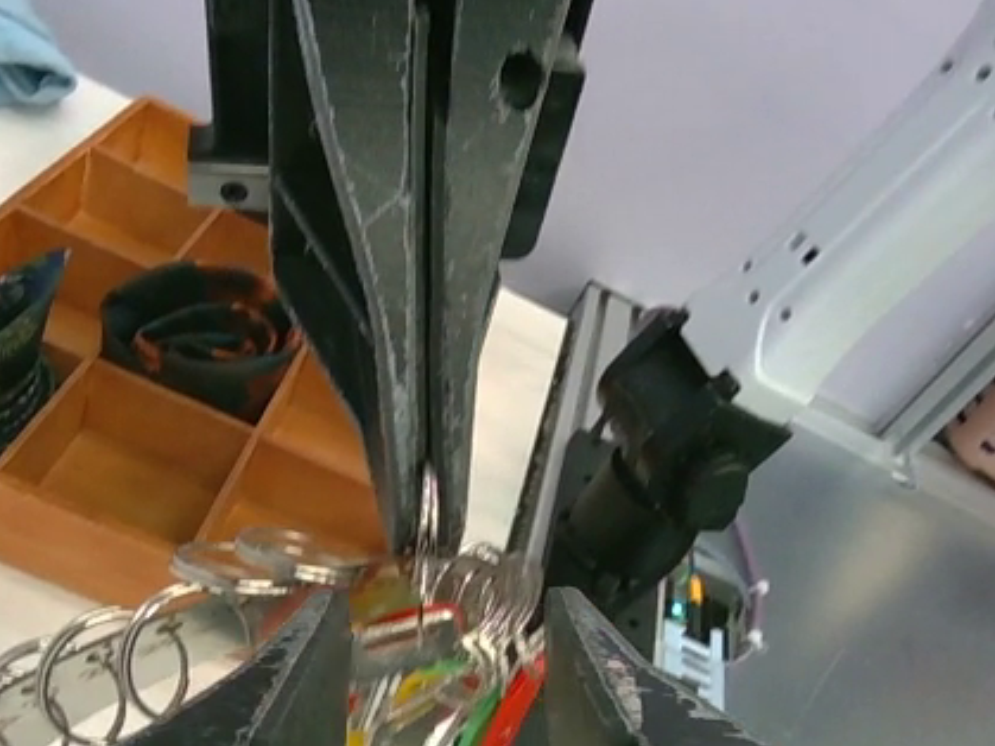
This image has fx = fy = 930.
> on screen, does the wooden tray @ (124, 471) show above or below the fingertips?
Above
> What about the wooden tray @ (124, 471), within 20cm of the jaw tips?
No
